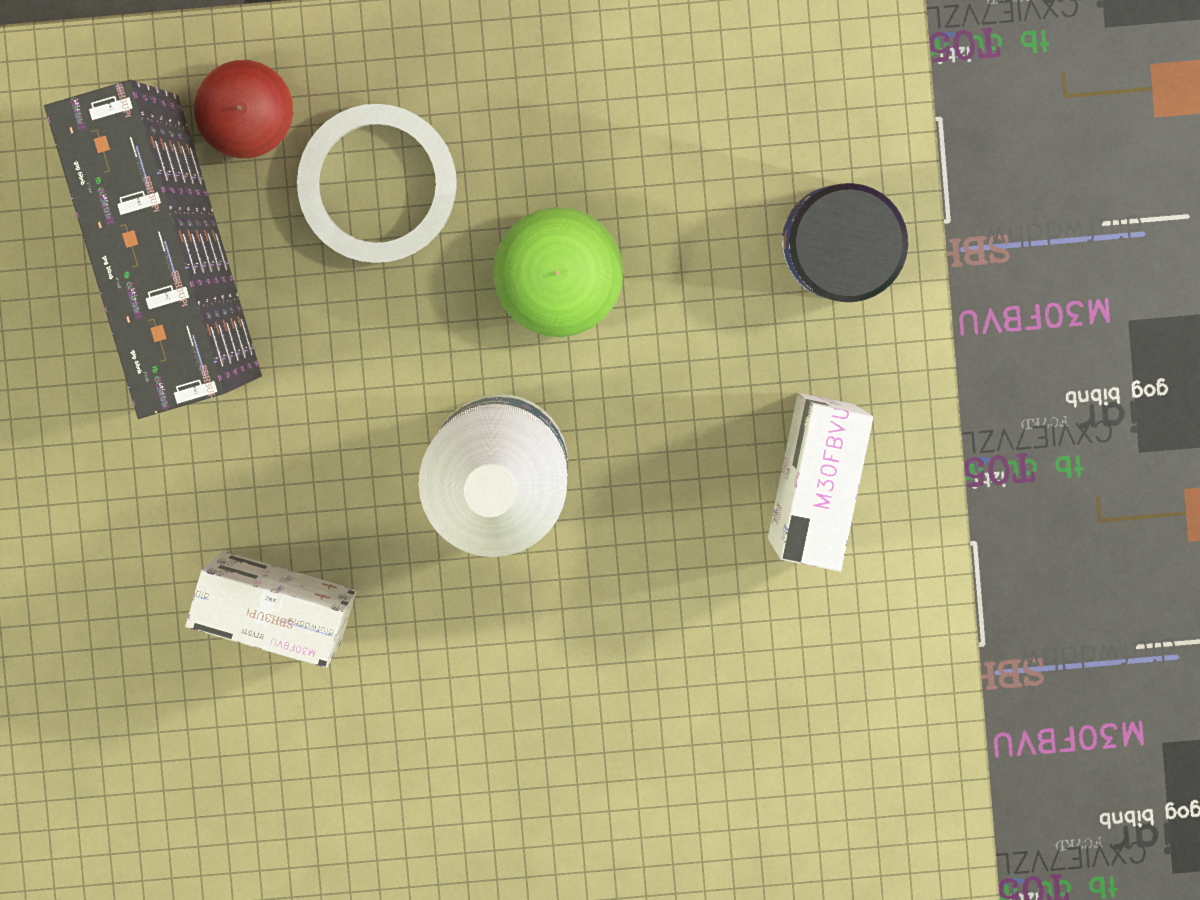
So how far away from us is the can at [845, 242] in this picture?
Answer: ~8.9 feet
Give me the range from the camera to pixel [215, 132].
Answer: ~9.1 feet
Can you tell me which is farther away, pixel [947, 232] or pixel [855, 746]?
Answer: Pixel [947, 232]
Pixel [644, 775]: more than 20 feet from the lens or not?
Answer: No
